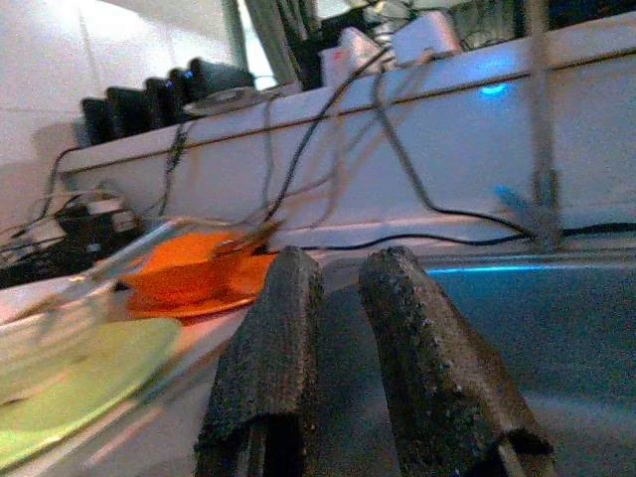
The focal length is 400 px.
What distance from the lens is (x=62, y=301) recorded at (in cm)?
27.4

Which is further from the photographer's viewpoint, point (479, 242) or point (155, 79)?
point (155, 79)

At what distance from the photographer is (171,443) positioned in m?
0.222

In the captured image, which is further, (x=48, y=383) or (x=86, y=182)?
(x=86, y=182)

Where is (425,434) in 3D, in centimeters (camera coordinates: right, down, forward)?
(1.8, 3.2, 6.2)

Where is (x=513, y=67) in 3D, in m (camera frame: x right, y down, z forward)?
(0.228, -0.191, 0.450)

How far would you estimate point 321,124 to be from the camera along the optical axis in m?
0.576

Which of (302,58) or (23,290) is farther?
(302,58)

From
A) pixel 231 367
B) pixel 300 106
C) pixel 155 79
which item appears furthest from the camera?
pixel 155 79

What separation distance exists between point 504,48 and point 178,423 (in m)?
0.491

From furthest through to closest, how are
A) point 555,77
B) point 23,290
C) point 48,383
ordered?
point 555,77 > point 23,290 > point 48,383

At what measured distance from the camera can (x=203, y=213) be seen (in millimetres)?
718

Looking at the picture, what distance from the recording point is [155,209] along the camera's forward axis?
77.3 centimetres

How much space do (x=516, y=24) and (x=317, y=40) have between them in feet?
0.941

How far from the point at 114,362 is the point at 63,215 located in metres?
0.538

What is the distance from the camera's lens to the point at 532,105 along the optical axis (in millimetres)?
466

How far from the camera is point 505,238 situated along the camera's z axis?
498mm

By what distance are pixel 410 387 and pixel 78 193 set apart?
0.895m

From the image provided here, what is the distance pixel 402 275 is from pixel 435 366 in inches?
0.91

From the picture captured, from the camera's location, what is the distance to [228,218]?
69.1 cm

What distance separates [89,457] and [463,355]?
9.31 inches

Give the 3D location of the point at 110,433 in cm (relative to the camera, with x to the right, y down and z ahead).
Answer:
(-12.2, 12.0, 23.6)

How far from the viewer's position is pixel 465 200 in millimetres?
525
